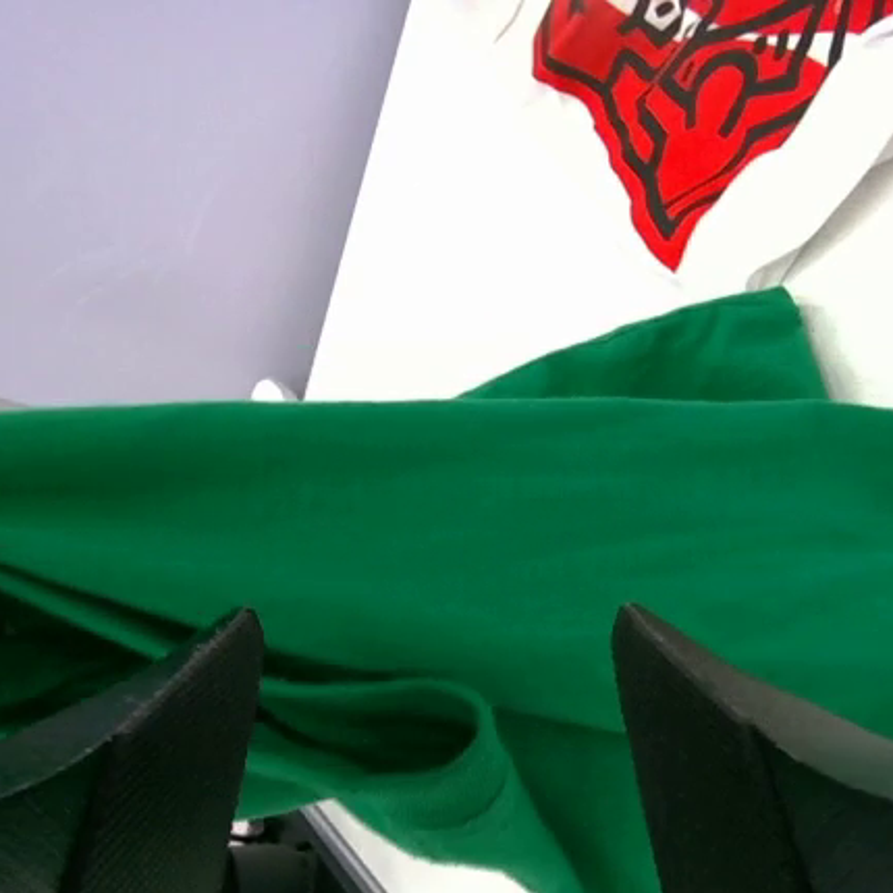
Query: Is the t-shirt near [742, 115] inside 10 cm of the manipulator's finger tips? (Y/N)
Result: N.
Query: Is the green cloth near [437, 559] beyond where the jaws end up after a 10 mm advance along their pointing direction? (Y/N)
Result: Y.
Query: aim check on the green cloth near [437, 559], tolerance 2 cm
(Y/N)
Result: N.
